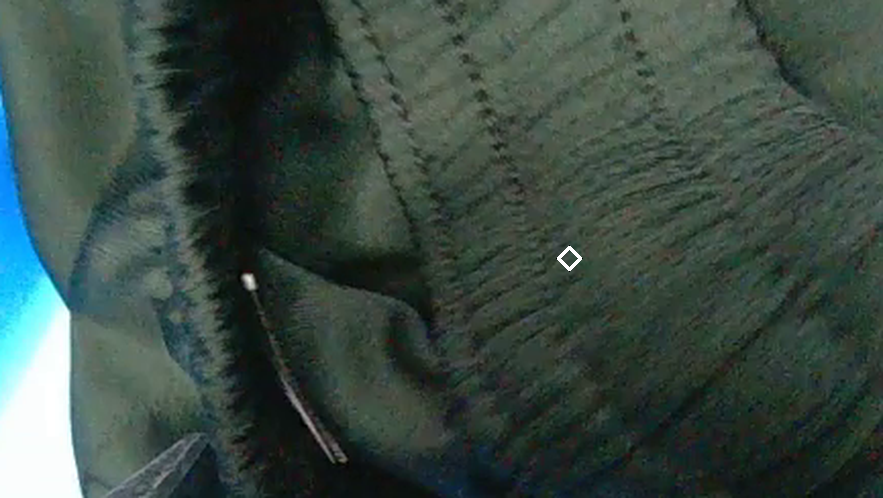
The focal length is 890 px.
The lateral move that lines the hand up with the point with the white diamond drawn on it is 2.4 cm right.
